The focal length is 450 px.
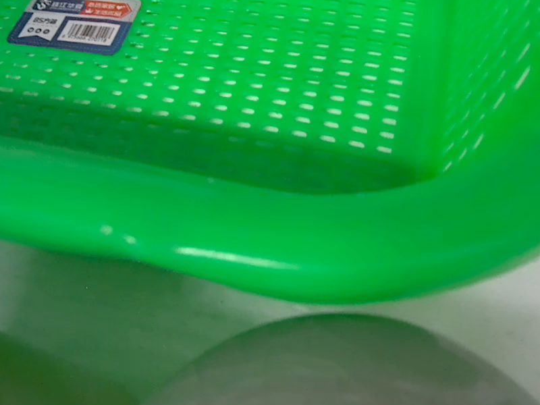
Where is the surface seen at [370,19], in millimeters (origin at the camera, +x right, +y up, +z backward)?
(48, 78, -215)

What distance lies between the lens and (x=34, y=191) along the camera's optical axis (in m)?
0.073

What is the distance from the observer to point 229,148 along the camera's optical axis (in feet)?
0.626

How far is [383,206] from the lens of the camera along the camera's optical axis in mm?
65

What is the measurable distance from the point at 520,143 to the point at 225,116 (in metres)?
0.144

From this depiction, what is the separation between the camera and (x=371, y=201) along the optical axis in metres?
0.066

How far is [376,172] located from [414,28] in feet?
0.247

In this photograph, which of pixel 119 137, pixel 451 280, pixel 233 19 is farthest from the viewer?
pixel 233 19

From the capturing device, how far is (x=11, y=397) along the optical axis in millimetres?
84

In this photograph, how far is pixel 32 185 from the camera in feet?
0.239

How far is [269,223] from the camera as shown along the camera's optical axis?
0.216 ft

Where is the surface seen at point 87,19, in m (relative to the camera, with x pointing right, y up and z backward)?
(-0.083, 0.078, -0.238)

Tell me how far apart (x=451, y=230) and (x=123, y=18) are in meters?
0.213

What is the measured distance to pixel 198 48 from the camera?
0.220m

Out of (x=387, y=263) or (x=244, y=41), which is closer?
(x=387, y=263)

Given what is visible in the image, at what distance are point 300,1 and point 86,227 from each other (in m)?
0.186

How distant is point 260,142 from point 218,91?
0.032m

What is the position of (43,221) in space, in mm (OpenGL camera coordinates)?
(-32, -3, -72)

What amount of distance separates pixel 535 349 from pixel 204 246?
0.128 meters

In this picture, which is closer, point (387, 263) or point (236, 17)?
point (387, 263)

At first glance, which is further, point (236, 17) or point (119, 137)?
point (236, 17)

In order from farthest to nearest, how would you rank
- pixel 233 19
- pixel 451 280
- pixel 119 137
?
pixel 233 19 > pixel 119 137 > pixel 451 280

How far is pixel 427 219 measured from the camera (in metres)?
0.063
